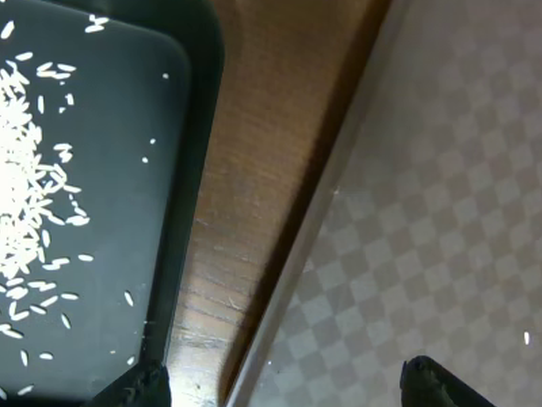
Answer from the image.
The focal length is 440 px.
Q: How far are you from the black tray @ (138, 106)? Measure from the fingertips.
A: Roughly 0.128 m.
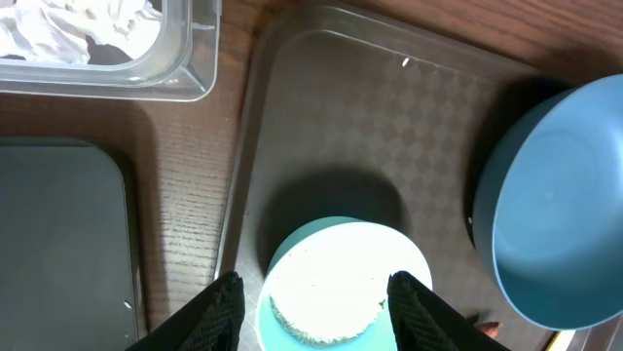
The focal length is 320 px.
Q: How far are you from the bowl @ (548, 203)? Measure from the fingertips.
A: Roughly 0.289 m.
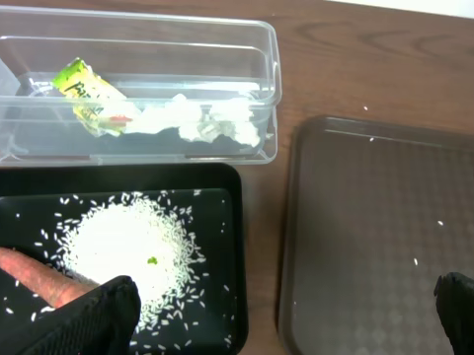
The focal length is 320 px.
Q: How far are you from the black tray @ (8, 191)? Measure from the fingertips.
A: Roughly 0.372 m.
